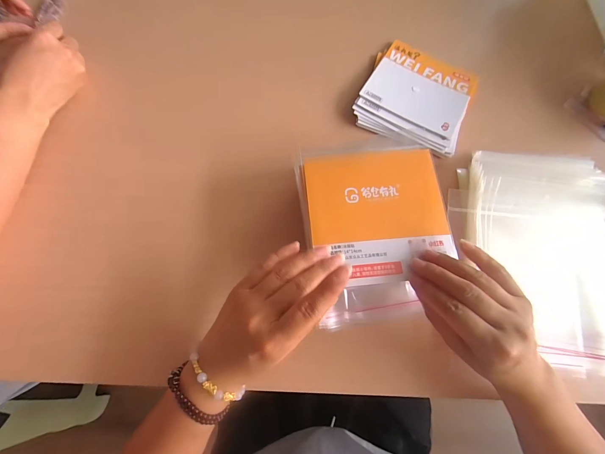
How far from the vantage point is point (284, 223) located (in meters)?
0.337

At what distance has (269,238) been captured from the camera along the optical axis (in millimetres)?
334

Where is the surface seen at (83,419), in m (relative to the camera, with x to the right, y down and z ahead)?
(-0.690, 0.608, 0.847)

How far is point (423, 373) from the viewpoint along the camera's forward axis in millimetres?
287

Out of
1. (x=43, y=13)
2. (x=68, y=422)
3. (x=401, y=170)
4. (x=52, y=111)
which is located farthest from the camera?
(x=68, y=422)

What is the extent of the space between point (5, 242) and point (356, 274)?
39.8 centimetres

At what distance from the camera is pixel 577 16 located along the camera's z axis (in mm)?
404

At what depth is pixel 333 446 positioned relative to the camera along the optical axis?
32.3 centimetres

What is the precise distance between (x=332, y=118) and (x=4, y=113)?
38.5cm

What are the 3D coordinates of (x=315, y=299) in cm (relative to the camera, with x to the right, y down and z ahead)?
(0.9, 5.1, 18.8)

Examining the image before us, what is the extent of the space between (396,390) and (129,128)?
0.476 metres

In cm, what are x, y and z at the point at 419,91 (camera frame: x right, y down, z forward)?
(16.7, -19.2, 38.2)

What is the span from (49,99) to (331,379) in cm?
47.4

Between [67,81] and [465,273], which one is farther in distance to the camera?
[67,81]

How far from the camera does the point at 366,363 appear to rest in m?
0.284

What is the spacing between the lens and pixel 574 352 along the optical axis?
28.7 centimetres

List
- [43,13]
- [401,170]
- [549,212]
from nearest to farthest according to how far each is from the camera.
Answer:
[401,170], [549,212], [43,13]

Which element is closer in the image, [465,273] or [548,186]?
[465,273]

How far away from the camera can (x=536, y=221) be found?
0.308m

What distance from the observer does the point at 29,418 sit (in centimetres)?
70.9

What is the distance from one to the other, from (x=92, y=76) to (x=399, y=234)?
46.5 centimetres

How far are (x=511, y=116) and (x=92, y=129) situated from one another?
2.171ft

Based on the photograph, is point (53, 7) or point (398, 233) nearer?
point (398, 233)
